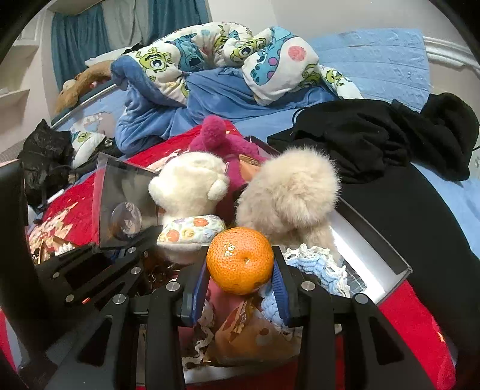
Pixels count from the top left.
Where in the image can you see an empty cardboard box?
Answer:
no empty cardboard box in this image
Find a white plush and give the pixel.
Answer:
(192, 180)
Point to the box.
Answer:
(375, 243)
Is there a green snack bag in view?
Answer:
no
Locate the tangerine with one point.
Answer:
(240, 260)
